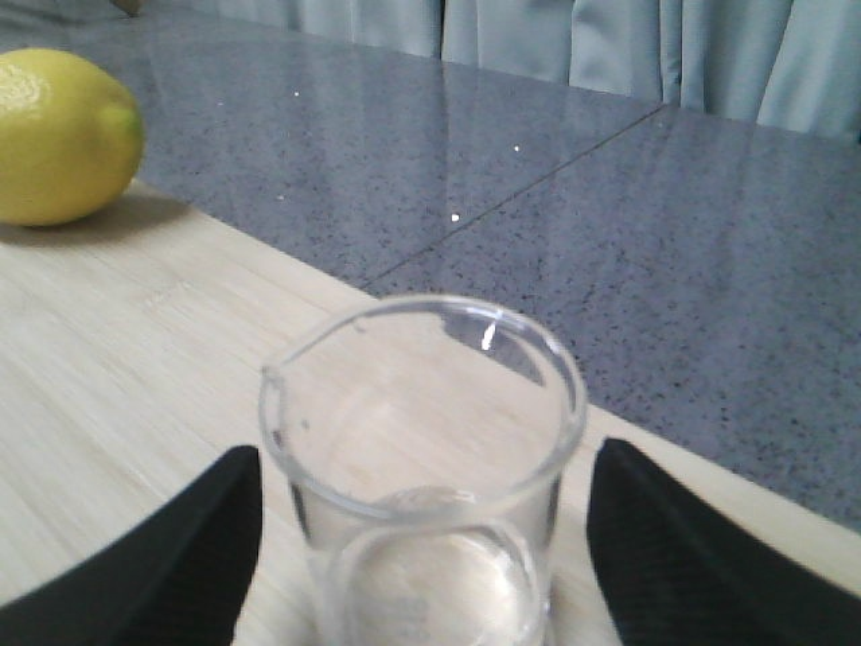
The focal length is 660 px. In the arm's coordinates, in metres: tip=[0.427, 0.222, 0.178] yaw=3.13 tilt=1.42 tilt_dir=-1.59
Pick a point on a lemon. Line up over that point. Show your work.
Lemon: at (70, 120)
Spot straight below the gripper: (440, 546)
Offset right in the picture: about -0.124 m
Offset up in the picture: about 0.149 m
Picture right, in the arm's axes = (cos(yaw), sin(yaw)) = (cos(3.13), sin(3.13)) = (-1.000, 0.012)
Picture up, in the arm's axes = (-sin(yaw), cos(yaw)) = (-0.012, -1.000)
Move = offset right * picture right + offset up * picture up = -0.124 * (-1.000, 0.012) + 0.149 * (-0.012, -1.000) = (0.122, -0.150) m
Goal = tip + move = (0.427, 0.222) + (0.122, -0.150) = (0.549, 0.072) m
Length of the move = sqrt(0.122^2 + (-0.150)^2) = 0.193 m
Lined up before moving (within 0.02 m)? 0.193 >= 0.02, so no
